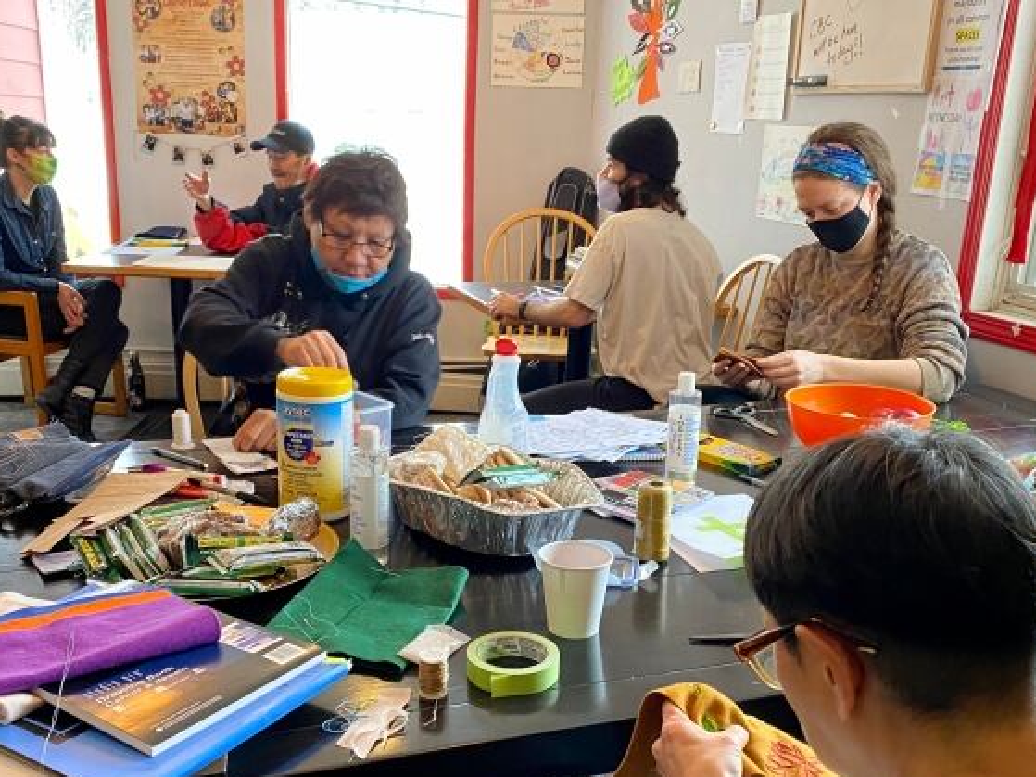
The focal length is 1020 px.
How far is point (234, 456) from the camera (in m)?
1.658
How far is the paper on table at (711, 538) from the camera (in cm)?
144.2
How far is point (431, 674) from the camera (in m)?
1.015
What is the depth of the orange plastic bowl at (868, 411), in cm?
178.1
